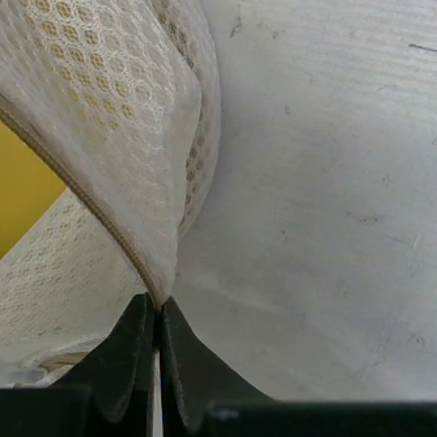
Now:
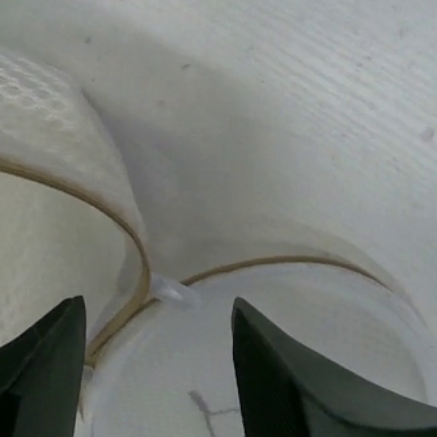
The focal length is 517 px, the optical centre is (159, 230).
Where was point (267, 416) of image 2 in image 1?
on the gripper
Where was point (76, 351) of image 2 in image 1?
on the gripper
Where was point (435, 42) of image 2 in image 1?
out of view
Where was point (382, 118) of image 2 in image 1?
out of view
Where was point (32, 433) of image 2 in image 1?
on the gripper
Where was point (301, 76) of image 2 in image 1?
out of view
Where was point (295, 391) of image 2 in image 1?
on the gripper
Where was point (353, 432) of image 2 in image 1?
on the gripper
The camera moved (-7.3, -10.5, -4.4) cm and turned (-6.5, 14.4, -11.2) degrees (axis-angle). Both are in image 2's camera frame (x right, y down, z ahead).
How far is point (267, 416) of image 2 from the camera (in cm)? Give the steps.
Same point in image 1: it moves with the camera, so can't triangulate
Depth ≈ 9.9 cm
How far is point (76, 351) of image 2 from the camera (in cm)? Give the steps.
Same point in image 1: it moves with the camera, so can't triangulate
Depth ≈ 13.2 cm
